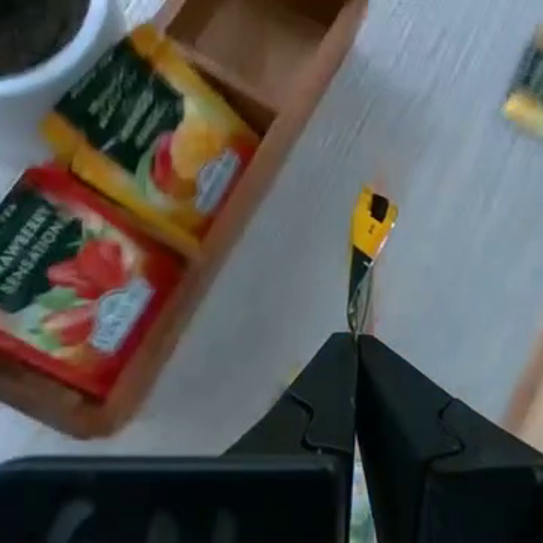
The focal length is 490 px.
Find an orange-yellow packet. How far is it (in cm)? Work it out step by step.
Pixel: (144, 130)
Endpoints: (108, 195), (213, 90)
Size in the image = √((213 - 108)² + (195 - 90)²) = 148 px
Real size ≈ 6.5 cm
Distance from the camera = focal length · real size / size in the image = 490 · 6.5 / 148 = 21.5 cm
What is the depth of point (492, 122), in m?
0.293
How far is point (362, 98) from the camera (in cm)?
28.2
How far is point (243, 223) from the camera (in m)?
0.260
